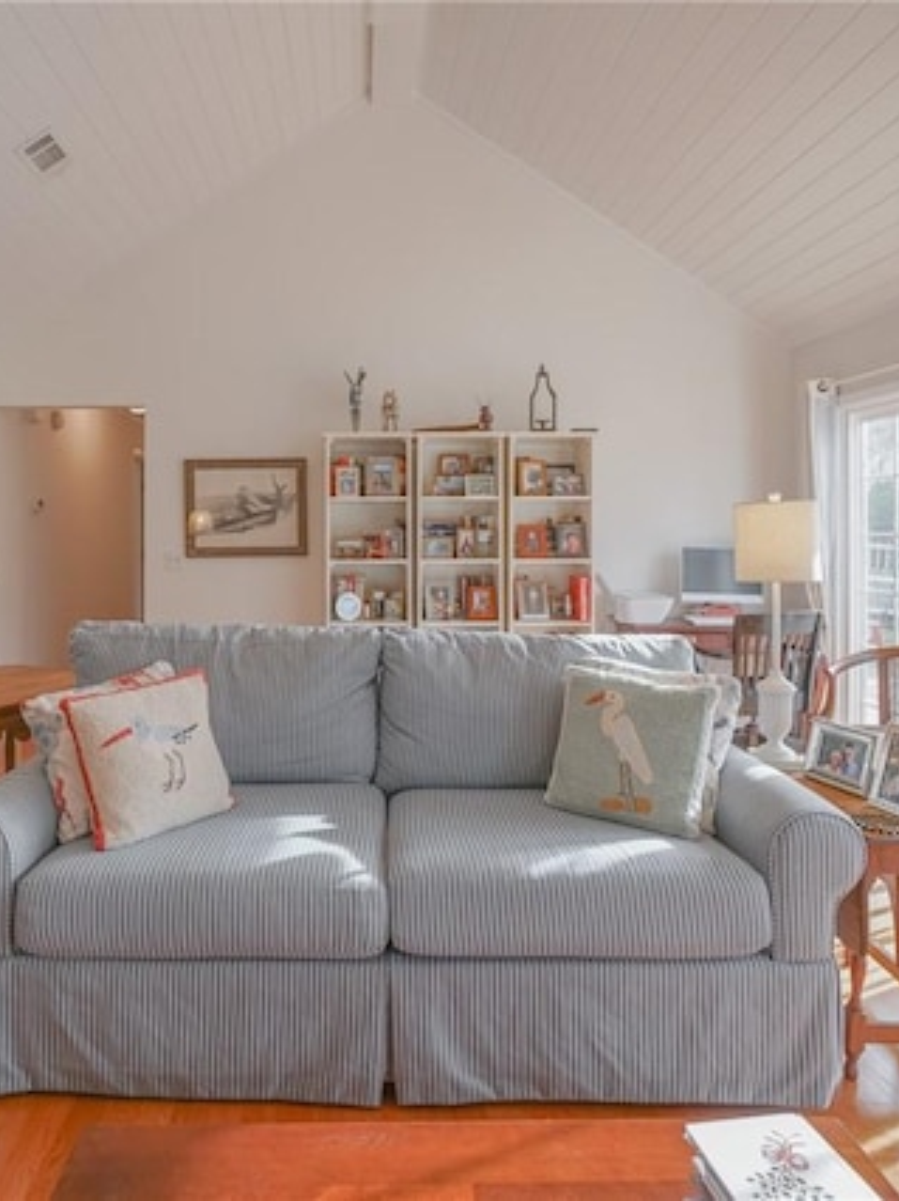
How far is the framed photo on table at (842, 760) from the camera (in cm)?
223.4
